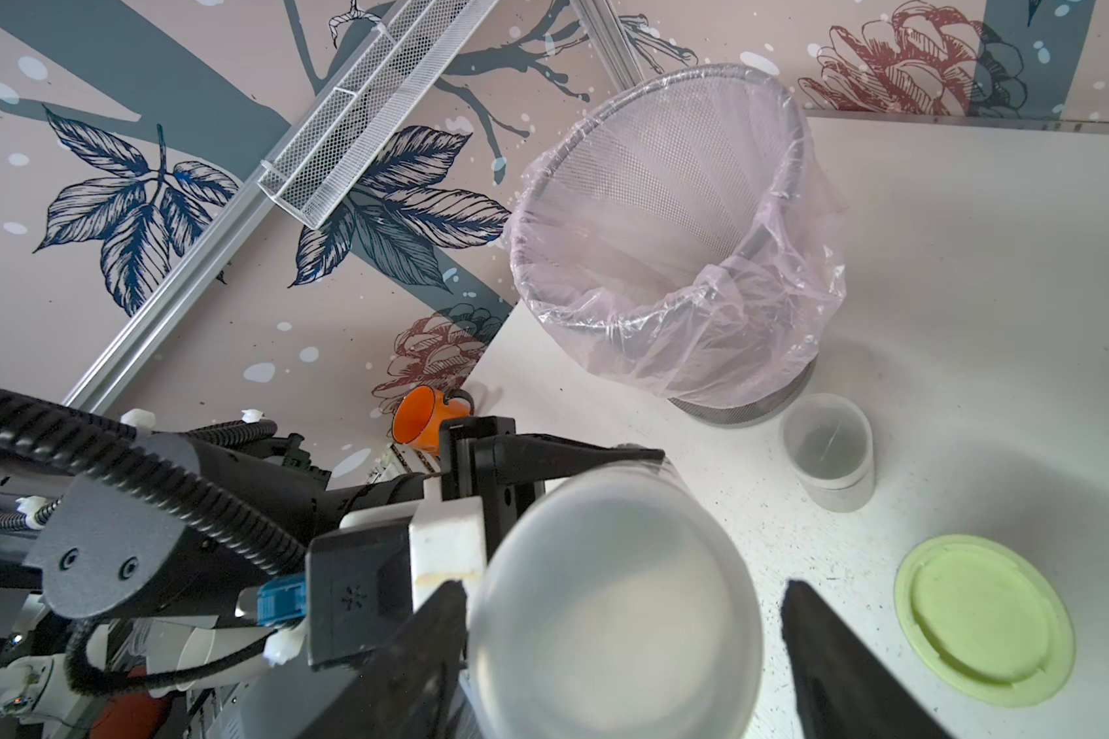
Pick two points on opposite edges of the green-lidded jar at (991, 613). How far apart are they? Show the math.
True span ~ 7.8 cm
Edges: (933, 673), (1036, 569)
Apparent span = sqrt((1036 - 933)**2 + (673 - 569)**2) = 146 px
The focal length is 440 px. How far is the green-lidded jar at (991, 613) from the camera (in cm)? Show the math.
Distance from the camera = focal length * true span / apparent span = 440 * 7.8 / 146 = 23.5 cm
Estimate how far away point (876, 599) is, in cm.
37.9
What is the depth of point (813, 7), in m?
0.564
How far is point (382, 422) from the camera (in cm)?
76.5
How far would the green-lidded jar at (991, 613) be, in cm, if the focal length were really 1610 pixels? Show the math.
Distance from the camera = focal length * true span / apparent span = 1610 * 7.8 / 146 = 86.0 cm
